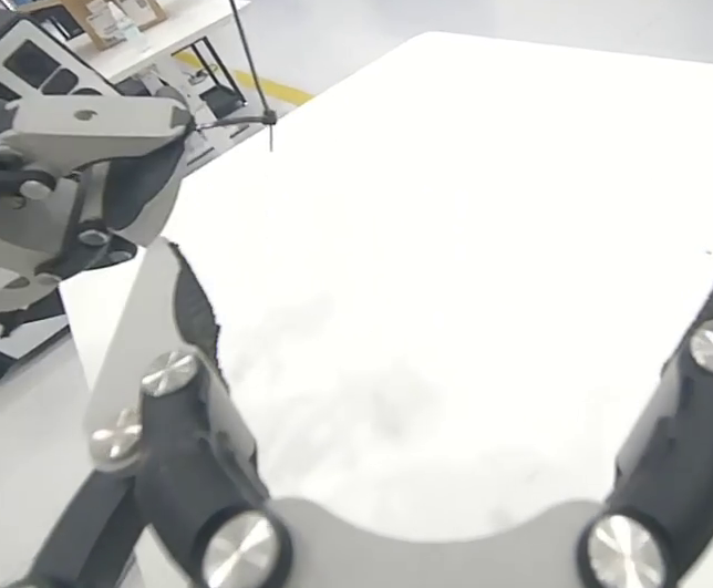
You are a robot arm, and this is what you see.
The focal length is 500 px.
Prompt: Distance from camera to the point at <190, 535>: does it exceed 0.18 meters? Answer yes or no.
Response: no

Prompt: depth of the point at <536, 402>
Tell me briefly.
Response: Looks like 0.284 meters.

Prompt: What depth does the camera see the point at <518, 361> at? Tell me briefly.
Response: Somewhere near 0.305 meters.

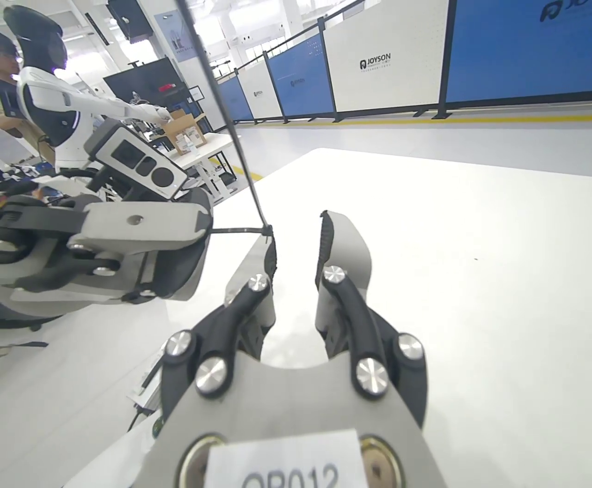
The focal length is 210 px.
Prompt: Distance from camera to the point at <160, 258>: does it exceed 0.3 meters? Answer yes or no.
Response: no

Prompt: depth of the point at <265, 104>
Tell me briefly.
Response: Looks like 3.948 meters.

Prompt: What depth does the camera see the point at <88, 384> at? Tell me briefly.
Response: Somewhere near 1.175 meters.

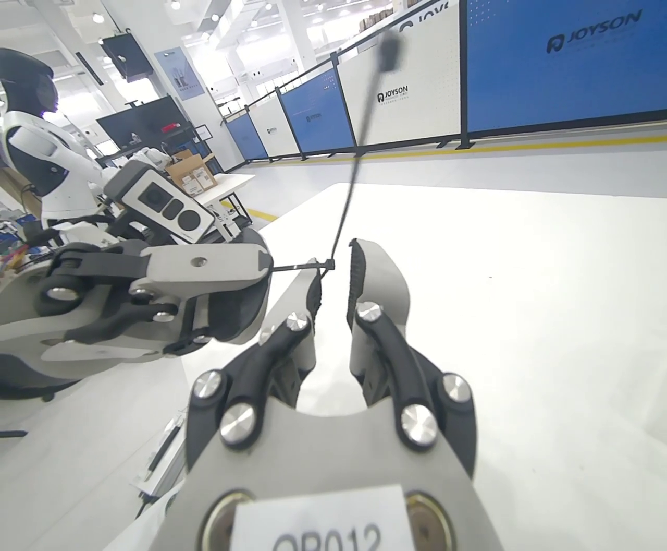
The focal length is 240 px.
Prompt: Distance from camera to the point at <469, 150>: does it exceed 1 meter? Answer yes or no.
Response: yes

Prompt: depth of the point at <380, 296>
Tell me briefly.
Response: Looks like 0.096 meters.

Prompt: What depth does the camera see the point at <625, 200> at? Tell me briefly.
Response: Somewhere near 0.321 meters.

